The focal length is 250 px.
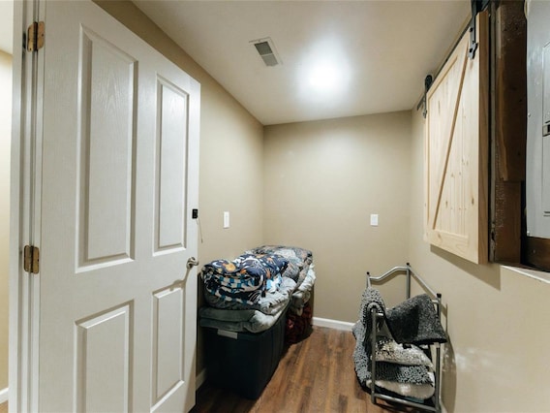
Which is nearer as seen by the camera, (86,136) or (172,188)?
(86,136)

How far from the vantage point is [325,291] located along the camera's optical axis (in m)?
2.81

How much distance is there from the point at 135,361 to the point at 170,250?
0.54 m

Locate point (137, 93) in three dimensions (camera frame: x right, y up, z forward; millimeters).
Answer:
(-664, 541, 1165)

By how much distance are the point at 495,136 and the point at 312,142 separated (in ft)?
6.41

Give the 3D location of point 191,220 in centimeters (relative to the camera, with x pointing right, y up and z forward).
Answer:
(-53, -9, 154)

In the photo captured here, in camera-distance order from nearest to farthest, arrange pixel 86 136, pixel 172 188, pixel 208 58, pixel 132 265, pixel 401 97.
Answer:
pixel 86 136 < pixel 132 265 < pixel 172 188 < pixel 208 58 < pixel 401 97

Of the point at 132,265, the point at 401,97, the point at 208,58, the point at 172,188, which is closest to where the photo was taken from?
the point at 132,265

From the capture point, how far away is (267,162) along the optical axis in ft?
9.99

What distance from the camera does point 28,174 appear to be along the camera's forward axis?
2.71 ft

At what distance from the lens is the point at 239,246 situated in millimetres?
2457

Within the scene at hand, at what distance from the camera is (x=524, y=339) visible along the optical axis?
0.84 m

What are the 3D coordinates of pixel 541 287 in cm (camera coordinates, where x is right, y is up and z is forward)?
(81, -25, 76)

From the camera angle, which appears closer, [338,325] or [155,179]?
[155,179]

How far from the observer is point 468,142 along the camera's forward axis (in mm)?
1195

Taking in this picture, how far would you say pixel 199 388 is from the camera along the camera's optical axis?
1.78 metres

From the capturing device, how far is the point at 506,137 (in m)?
1.00

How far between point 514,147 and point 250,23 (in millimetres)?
1423

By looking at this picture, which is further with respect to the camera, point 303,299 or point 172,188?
point 303,299

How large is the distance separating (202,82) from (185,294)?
60.3 inches

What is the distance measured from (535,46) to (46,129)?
1568 millimetres

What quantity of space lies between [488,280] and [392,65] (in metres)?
1.53

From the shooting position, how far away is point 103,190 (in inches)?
40.1
